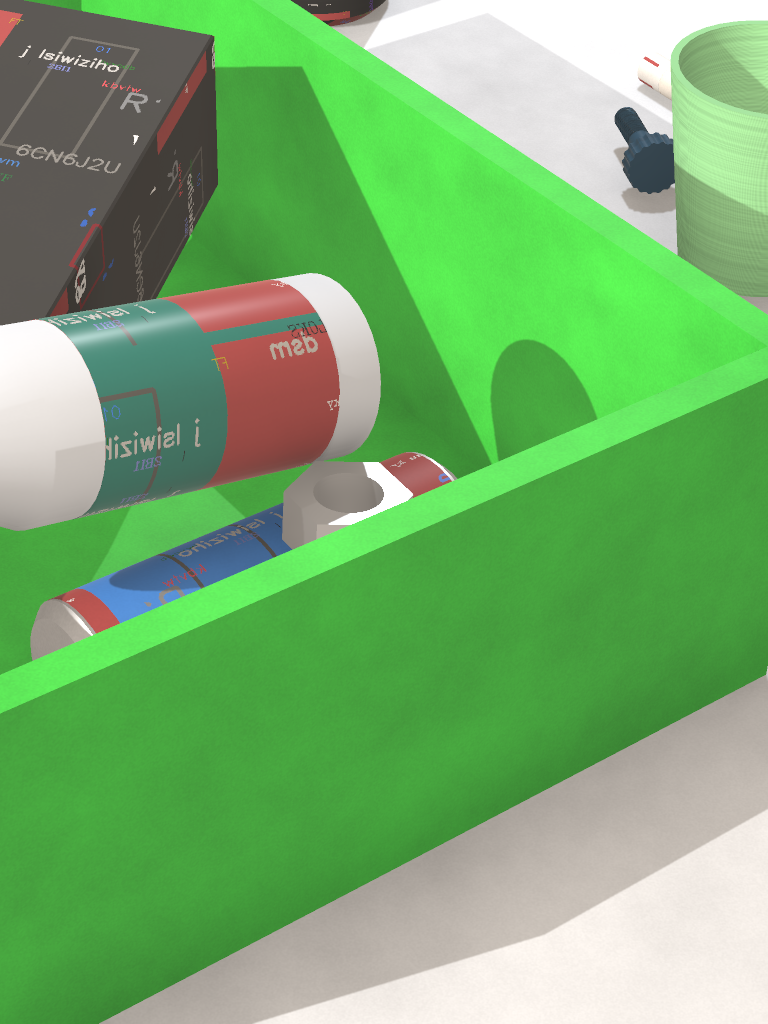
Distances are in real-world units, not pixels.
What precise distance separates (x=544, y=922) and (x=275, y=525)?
13.9 cm

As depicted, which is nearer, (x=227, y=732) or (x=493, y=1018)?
(x=227, y=732)

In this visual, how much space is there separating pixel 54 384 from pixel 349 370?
3.71 inches

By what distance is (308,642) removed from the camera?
0.564 meters

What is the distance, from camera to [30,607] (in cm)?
71.8

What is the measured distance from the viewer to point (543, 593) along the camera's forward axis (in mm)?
614

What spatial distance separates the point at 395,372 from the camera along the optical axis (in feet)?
2.644

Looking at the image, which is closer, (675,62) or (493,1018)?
(493,1018)

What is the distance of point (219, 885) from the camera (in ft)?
1.951

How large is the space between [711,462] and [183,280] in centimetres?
30.1

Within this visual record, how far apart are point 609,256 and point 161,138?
0.150 metres

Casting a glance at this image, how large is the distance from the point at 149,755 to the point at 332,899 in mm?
102

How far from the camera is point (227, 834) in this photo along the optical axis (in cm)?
58.5

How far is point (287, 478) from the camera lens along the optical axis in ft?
2.544

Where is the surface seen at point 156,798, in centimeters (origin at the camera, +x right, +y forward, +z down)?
(-5.6, 56.0, 7.0)

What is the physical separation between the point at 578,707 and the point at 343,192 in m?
0.227

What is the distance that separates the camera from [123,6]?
87.5 centimetres

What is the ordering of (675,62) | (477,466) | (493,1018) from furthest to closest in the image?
(675,62), (477,466), (493,1018)

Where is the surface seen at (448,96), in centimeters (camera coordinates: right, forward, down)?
(2.8, 100.0, -18.1)

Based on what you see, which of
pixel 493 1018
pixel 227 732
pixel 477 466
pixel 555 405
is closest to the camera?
pixel 227 732

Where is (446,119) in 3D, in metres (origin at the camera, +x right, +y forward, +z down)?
(0.020, 0.734, -0.126)

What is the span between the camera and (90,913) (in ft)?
1.864

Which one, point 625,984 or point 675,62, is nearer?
point 625,984
